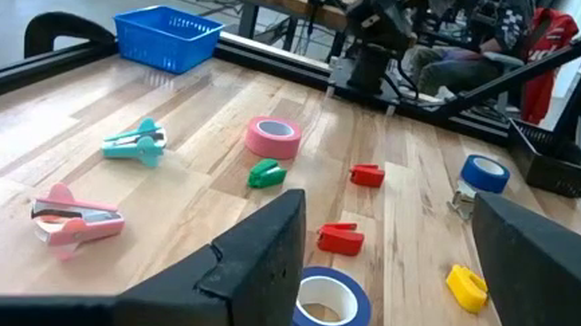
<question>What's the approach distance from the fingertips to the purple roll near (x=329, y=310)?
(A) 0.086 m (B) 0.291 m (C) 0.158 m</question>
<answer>(C)</answer>
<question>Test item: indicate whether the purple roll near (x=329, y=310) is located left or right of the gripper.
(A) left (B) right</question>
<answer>(A)</answer>
